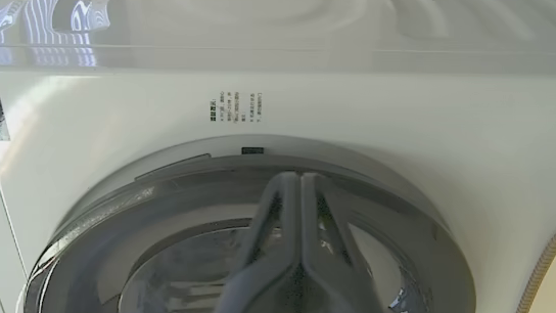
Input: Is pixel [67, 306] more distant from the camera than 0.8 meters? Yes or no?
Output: no
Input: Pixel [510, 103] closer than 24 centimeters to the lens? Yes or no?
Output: no
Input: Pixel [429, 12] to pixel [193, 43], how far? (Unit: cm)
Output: Just about 25.8 centimeters.
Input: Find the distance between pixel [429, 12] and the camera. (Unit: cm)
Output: Depth: 52.9 centimeters.
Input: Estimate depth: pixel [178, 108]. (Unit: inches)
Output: 16.7 inches from the camera.
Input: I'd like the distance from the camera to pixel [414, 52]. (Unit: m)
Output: The depth is 0.441 meters.
